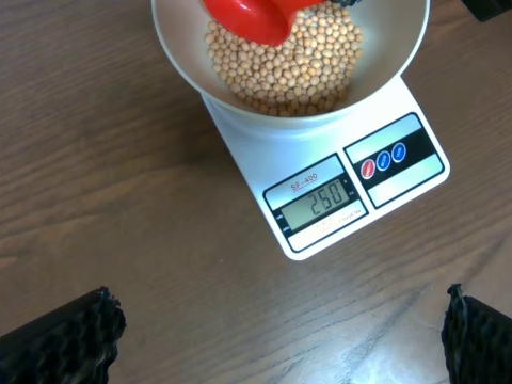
jaw tips to the red scoop forward along the gripper's axis: 18.8 centimeters
fingertips to the white bowl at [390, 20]: 7.2 centimeters right; 7.4 centimeters up; 19.3 centimeters forward
tool tip to the display along axis: 17.2 centimeters
